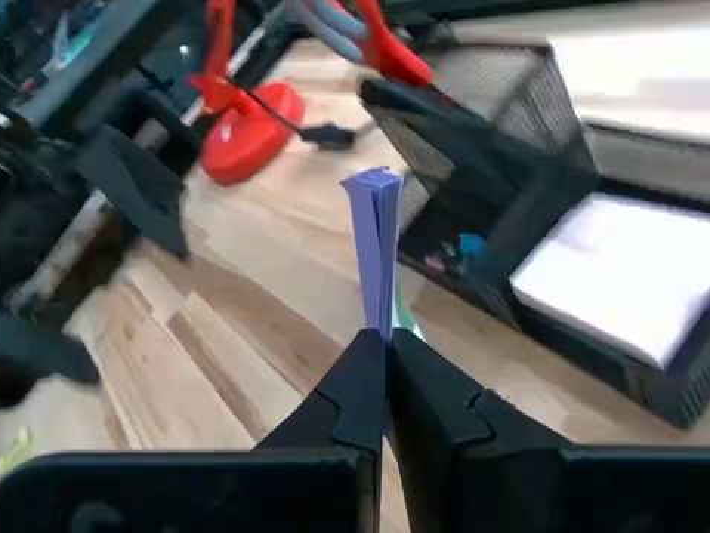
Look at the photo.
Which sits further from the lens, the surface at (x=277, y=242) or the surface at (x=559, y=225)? The surface at (x=277, y=242).
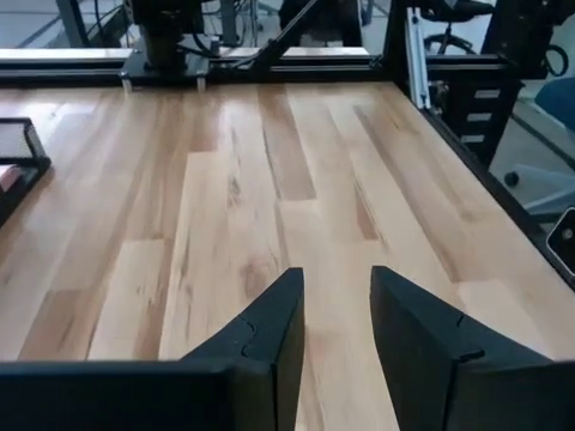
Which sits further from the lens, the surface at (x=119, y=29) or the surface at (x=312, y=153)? The surface at (x=119, y=29).
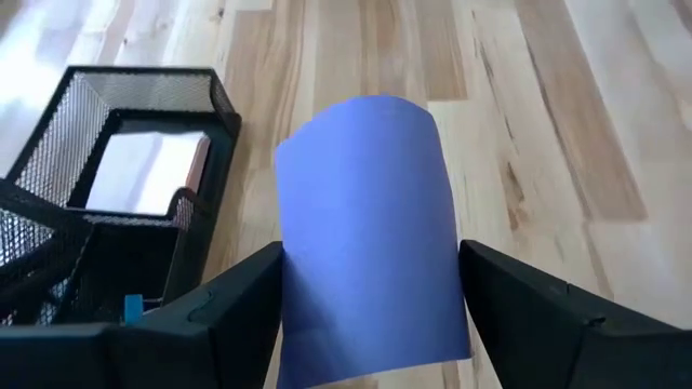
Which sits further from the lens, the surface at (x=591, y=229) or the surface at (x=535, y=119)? The surface at (x=535, y=119).
